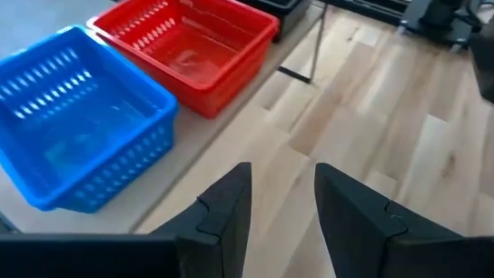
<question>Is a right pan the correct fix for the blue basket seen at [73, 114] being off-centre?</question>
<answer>no</answer>
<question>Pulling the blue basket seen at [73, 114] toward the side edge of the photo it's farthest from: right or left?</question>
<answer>right</answer>
